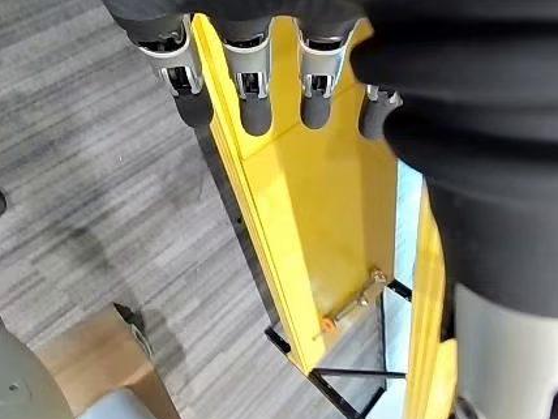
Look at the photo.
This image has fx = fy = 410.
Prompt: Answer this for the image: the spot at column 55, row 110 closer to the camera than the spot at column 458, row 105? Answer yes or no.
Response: no

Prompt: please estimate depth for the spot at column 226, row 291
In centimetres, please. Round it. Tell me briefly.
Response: Depth: 107 cm.

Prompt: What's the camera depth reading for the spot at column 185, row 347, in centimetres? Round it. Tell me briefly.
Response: Roughly 104 cm.

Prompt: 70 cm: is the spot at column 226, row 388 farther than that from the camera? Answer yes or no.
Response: yes

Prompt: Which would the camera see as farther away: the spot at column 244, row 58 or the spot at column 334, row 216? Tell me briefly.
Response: It's the spot at column 334, row 216.

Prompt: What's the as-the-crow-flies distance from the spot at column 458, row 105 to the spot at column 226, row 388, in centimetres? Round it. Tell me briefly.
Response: I get 133 cm.

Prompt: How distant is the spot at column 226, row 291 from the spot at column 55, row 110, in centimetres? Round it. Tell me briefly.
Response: It's about 61 cm.

